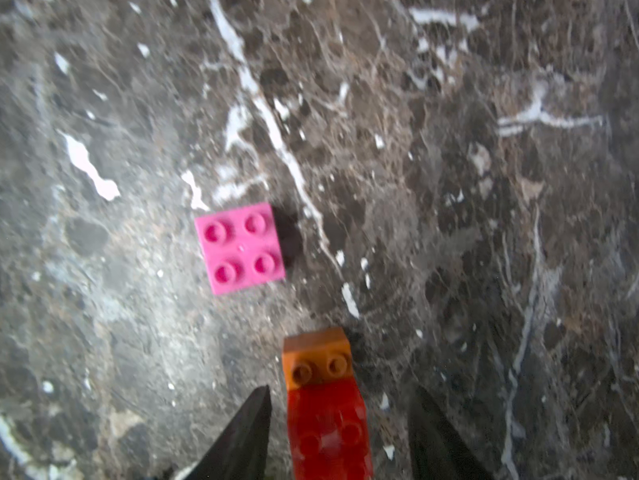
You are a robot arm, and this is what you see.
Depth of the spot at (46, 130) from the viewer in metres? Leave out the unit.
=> 0.125
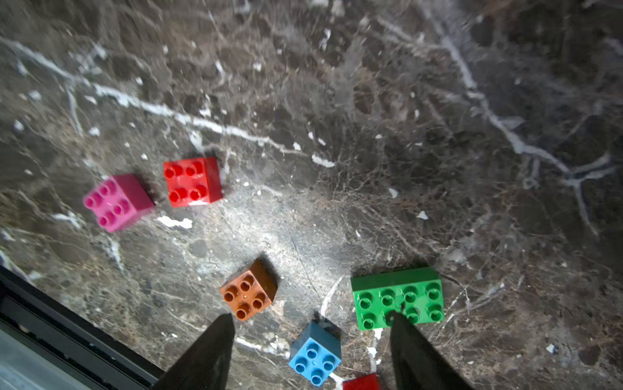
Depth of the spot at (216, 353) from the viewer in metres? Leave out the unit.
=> 0.079
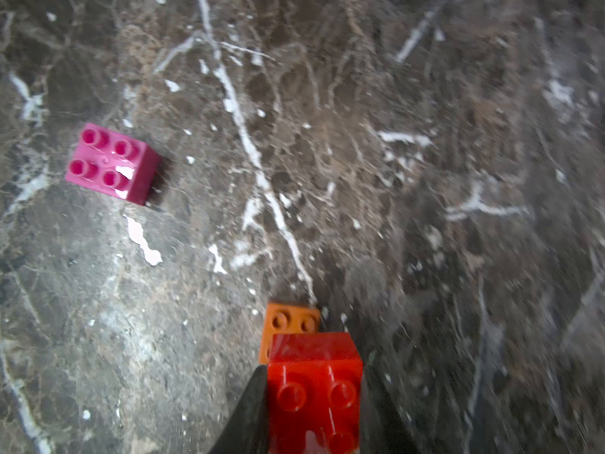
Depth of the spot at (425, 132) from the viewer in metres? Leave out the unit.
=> 0.187
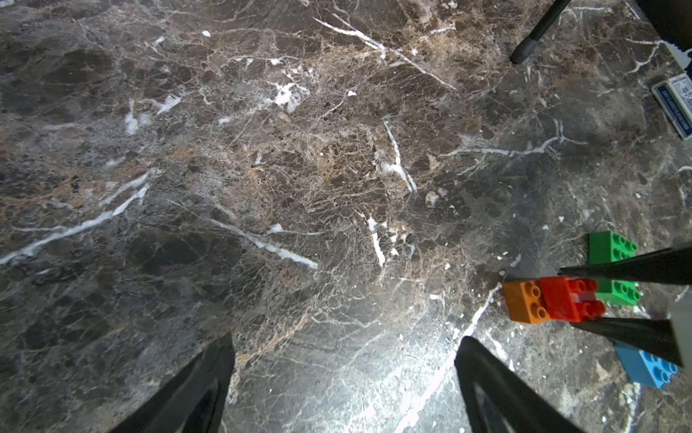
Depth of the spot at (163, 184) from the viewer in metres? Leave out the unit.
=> 0.175
